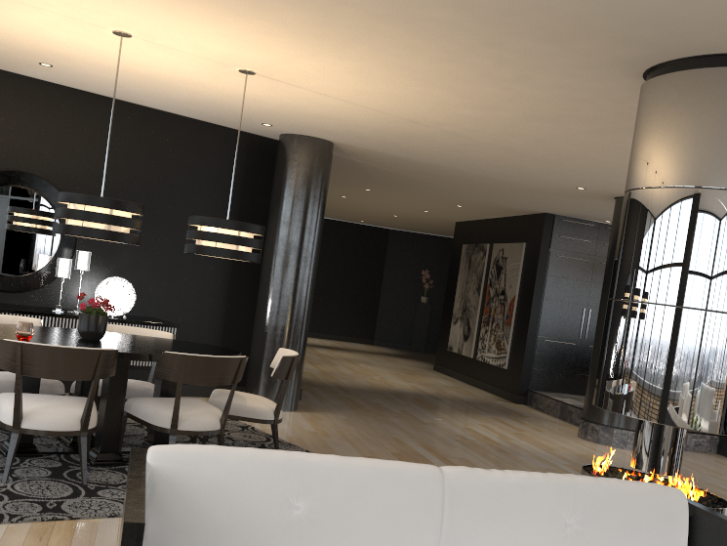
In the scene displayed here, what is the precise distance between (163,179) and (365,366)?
269 inches

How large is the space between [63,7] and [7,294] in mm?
3264

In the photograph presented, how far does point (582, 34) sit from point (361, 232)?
51.5ft

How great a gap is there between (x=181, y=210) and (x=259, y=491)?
622 cm

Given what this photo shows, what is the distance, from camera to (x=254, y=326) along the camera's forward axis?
8750 millimetres

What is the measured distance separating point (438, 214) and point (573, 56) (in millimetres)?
10157

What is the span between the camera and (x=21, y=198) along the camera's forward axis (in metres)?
7.68

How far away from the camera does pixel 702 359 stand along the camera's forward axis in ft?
13.5

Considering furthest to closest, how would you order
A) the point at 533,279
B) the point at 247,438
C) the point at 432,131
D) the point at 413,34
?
1. the point at 533,279
2. the point at 432,131
3. the point at 247,438
4. the point at 413,34

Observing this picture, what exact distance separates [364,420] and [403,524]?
19.7ft

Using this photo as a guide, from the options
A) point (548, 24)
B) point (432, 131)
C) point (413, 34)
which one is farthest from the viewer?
point (432, 131)

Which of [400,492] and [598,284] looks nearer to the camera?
[400,492]

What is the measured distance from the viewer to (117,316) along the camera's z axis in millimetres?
7894

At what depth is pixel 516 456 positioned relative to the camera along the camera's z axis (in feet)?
25.6

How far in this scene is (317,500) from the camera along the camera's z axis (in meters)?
2.71

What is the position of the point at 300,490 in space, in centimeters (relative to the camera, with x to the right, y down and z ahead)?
(-20, 69, 270)

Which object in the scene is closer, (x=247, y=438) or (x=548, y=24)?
(x=548, y=24)

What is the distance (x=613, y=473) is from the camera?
15.7 feet

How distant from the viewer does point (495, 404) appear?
38.1 feet

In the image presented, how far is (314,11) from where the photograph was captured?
458 cm

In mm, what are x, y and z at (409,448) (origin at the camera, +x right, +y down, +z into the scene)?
(403, 1545, 7483)

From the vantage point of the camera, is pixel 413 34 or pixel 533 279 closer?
pixel 413 34

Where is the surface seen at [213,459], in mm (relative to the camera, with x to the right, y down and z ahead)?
(-466, 579, 2660)
